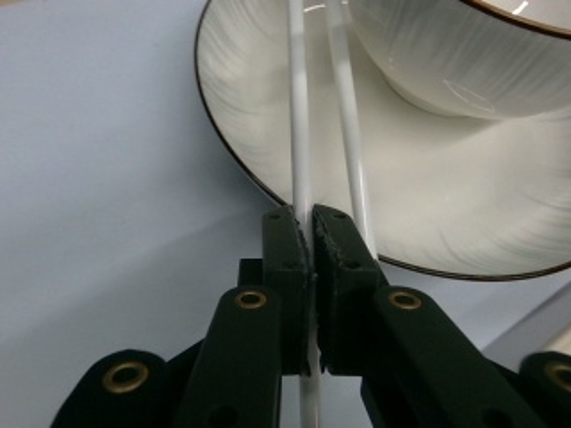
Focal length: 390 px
Query: please estimate depth for the spot at pixel 457,41
Measure in cm. Roughly is fine. Format: JSON
Result: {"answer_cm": 11}
Query: Is the separation between the spot at pixel 257,123 and the camera under 10 cm? Format: JSON
Result: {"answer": false}
Query: Which of the two, the spot at pixel 15,366 or the spot at pixel 314,57, is further from the camera? Format: JSON
Result: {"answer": "spot at pixel 314,57"}
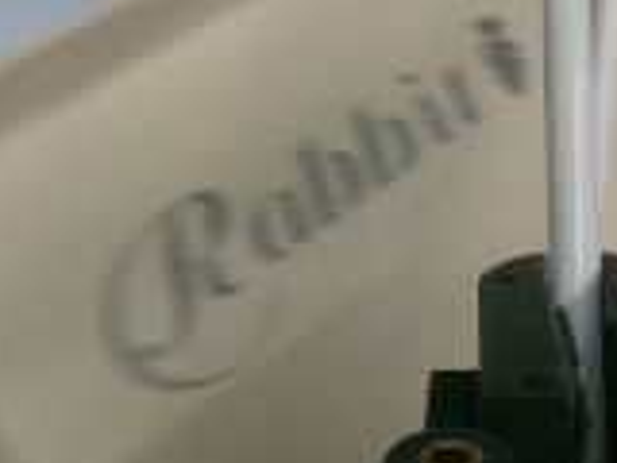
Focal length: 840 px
Query: please estimate depth for the spot at pixel 202,183
Measure in cm. Roughly is fine. Format: JSON
Result: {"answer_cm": 17}
Query: Is the separation between the spot at pixel 244,121 and the camera under 24 cm? Format: JSON
Result: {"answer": true}
